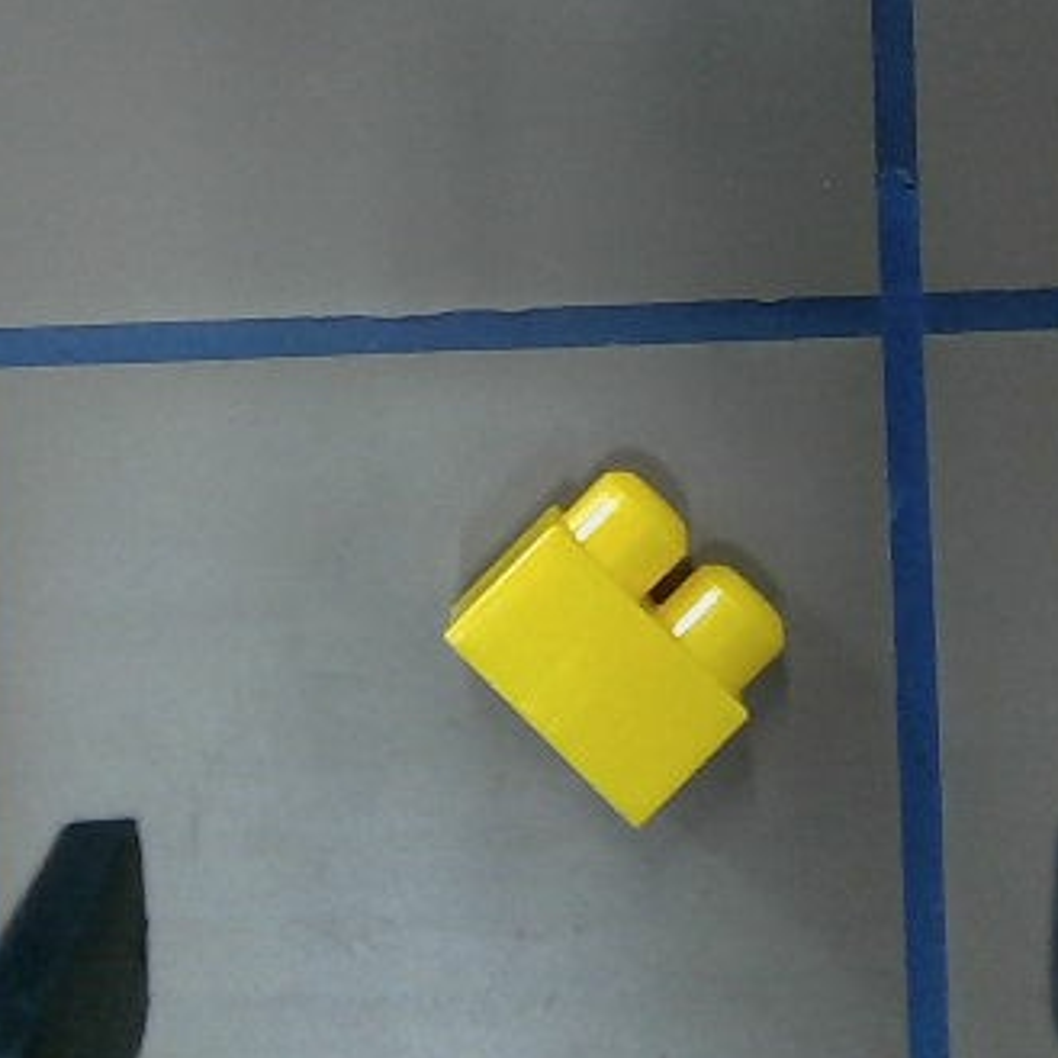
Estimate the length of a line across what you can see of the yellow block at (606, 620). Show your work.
Real span ≈ 6.5 cm
Edges: (524, 538), (726, 740)
Span in pixels = √((726 - 524)² + (740 - 538)²) = 286 px
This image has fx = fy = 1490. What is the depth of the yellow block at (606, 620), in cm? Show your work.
Depth = focal length · real span / span in pixels = 1490 · 6.5 / 286 = 33.9 cm
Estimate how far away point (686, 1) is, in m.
0.369
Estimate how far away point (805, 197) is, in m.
0.369
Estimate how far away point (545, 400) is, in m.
0.372
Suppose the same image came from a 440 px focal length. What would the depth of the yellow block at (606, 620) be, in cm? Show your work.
Depth = focal length · real span / span in pixels = 440 · 6.5 / 286 = 10.0 cm
